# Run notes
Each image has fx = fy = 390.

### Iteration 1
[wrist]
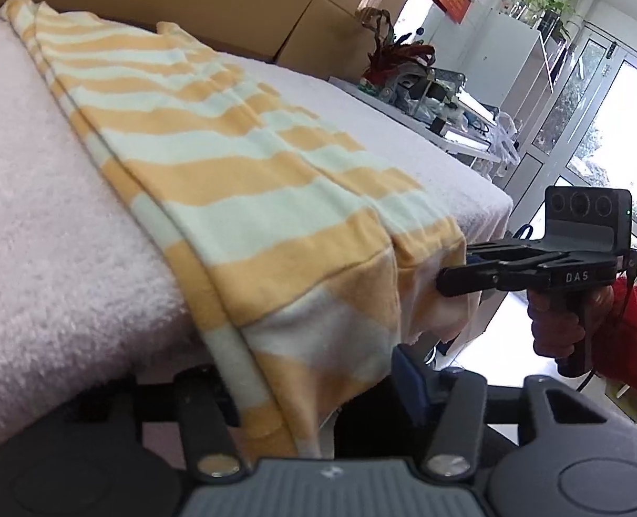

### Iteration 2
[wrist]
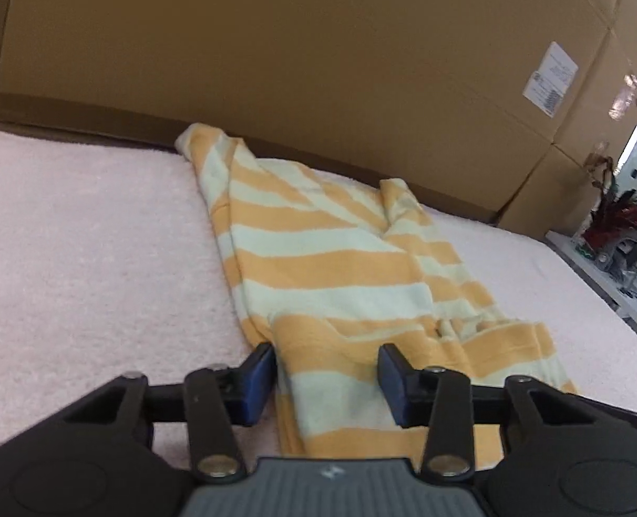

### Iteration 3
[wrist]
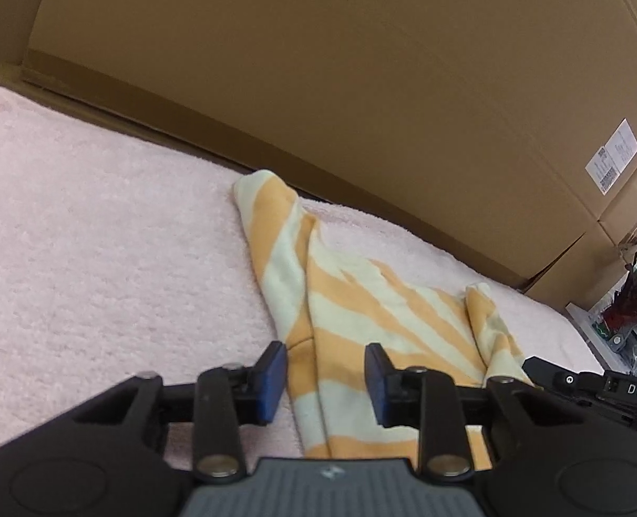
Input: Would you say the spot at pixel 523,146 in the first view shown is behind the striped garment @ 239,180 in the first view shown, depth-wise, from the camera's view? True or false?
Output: true
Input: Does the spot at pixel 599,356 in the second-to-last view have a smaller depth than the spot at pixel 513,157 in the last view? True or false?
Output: true
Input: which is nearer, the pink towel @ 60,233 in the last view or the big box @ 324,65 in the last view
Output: the pink towel
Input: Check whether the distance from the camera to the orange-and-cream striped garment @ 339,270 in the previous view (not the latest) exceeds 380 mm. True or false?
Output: false
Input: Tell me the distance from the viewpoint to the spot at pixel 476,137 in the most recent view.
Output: around 351 mm
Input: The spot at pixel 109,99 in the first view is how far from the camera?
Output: around 163 mm
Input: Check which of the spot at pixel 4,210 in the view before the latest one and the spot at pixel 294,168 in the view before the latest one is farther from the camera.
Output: the spot at pixel 294,168 in the view before the latest one
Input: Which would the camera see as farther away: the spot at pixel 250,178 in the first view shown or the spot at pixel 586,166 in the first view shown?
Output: the spot at pixel 586,166 in the first view shown
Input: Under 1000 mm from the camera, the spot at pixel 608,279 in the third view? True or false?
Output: true
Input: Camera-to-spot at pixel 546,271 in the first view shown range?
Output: around 213 mm
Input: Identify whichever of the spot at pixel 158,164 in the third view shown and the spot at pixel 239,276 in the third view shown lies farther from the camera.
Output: the spot at pixel 158,164 in the third view shown
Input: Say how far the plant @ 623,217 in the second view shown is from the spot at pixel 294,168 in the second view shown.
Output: around 607 mm
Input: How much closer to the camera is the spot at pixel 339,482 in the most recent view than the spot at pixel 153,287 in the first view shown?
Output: 42 mm
